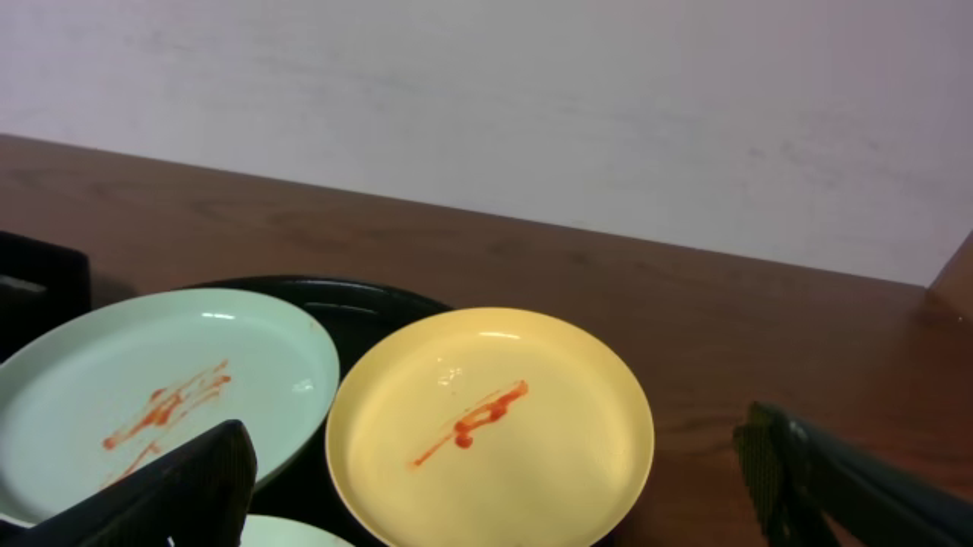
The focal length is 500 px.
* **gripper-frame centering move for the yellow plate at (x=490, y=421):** right 4 mm, down 137 mm
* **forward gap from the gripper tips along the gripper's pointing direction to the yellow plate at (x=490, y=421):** 163 mm
